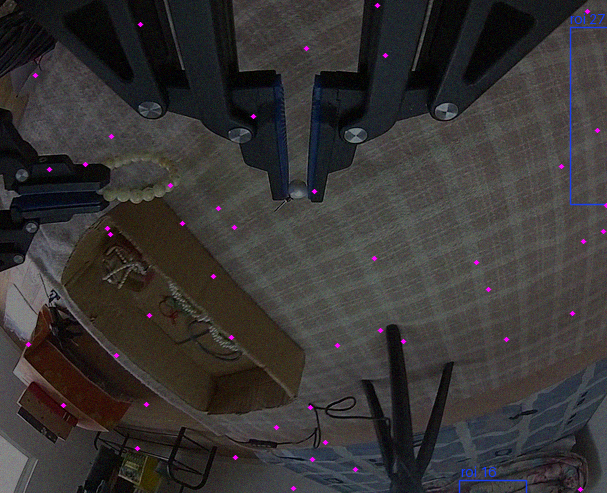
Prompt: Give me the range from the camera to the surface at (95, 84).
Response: Roughly 0.186 m.

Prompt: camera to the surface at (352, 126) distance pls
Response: The camera is 0.078 m from the surface at (352, 126).

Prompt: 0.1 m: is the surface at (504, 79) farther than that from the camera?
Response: Yes.

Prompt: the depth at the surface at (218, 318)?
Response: Close to 0.231 m.

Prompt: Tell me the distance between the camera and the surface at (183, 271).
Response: It's 0.222 m away.

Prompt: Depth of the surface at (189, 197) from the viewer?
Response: The depth is 0.238 m.

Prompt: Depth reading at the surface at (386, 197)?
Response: Maybe 0.213 m.

